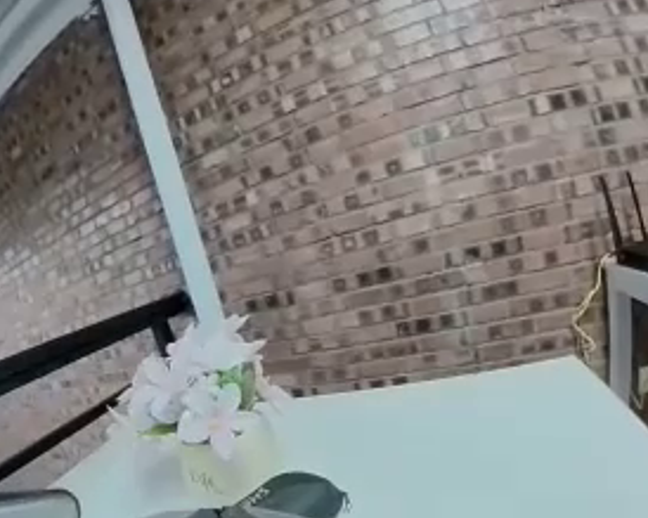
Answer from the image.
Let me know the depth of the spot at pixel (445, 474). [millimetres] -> 327 millimeters
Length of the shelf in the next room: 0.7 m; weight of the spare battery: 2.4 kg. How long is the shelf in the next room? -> The shelf in the next room is 0.7 m long.
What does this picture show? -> It shows a pale table with a pot of light-coloured flowers on it, in front of a brick wall.
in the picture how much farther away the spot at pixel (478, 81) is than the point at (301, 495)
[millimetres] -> 771 millimeters
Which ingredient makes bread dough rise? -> Yeast
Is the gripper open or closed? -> It's hard to tell from this view.
